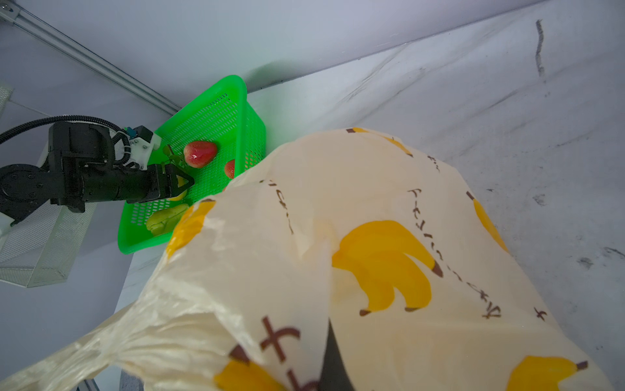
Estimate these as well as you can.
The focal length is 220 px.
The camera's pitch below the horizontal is 55 deg.
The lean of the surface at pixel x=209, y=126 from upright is 15 deg.
